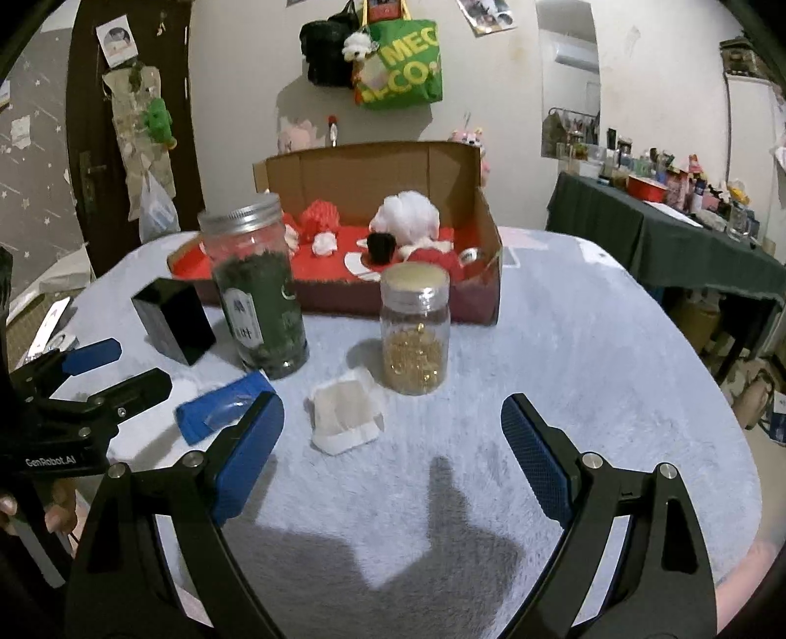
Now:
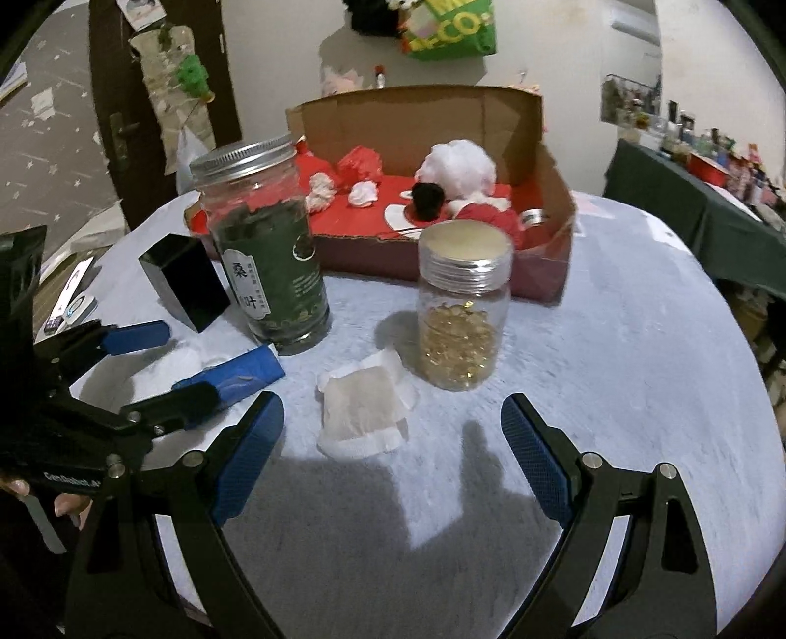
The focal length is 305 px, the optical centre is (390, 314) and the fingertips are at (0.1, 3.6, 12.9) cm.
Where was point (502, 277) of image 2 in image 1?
[442, 300]
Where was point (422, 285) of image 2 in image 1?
[383, 315]
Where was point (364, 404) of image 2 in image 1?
[346, 406]
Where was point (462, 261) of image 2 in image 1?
[413, 290]
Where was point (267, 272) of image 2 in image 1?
[260, 308]
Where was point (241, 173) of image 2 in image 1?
[243, 228]
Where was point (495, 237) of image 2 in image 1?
[439, 273]
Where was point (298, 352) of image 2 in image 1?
[284, 376]
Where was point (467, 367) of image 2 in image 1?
[424, 375]
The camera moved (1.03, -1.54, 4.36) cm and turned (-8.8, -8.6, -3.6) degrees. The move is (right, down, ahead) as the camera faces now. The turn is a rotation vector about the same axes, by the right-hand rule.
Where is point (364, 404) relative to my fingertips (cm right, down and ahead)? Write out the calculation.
In image 1: (346, 406)
Lens distortion: small
Corrected for the turn = (346, 406) rotated by (8.8, 8.6, 3.6) degrees = (389, 355)
Parallax in y = 355 - 404 = -49 px
Pixels from centre = 355 - 314 = 41 px
Depth = (focal length * move down - pixels from centre * move ahead) / parallax = (305 * (-1.54) - 41 * 4.36) / (-49) = (-469.7 - 178.76) / (-49) = -648.46 / (-49) = 13.2 cm
Right of the camera = (x - centre x) * depth / focal length = (364 - 390) * 13.2 / 305 = -1.1 cm
Down from the camera = (y - centre y) * depth / focal length = (404 - 314) * 13.2 / 305 = 3.9 cm
From the fingertips = (right, down, depth) - fingertips = (-1.1, 3.9, 13.2) - (0.1, 3.6, 12.9) = (-1.2, 0.3, 0.3) cm
If I closed now, would that point be between the fingertips? yes
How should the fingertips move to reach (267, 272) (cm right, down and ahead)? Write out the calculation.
In image 1: (260, 308)
Lens distortion: small
Corrected for the turn = (260, 308) rotated by (8.8, 8.6, 3.6) degrees = (312, 256)
Parallax in x = 312 - 267 = 45 px
Pixels from centre = 312 - 390 = -78 px
Depth = (focal length * move right - pixels from centre * move ahead) / parallax = (305 * 1.03 - (-78) * 4.36) / 45 = (314.15 - (-340.08)) / 45 = 654.23 / 45 = 14.5 cm
Right of the camera: about -6.2 cm
Down from the camera: about -2.1 cm
From the fingertips = (right, down, depth) - fingertips = (-6.2, -2.1, 14.5) - (0.1, 3.6, 12.9) = (-6.3, -5.7, 1.6) cm
If I closed now, would that point be between the fingertips? no
